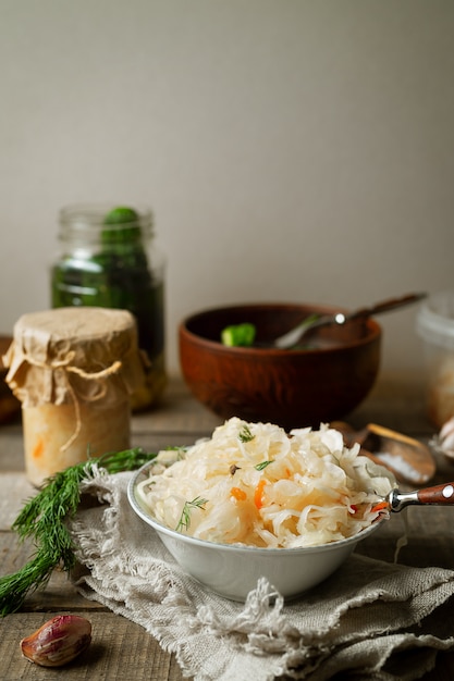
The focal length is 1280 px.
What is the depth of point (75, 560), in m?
0.824
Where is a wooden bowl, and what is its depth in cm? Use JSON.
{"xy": [277, 369], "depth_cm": 99.9}
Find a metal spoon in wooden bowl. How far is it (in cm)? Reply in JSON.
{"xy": [342, 319], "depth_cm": 106.0}
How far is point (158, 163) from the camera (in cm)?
117.6
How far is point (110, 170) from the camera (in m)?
1.179
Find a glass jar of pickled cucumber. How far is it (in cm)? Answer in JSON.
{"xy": [114, 276], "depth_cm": 106.5}
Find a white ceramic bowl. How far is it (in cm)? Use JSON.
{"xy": [247, 559], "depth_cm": 74.9}
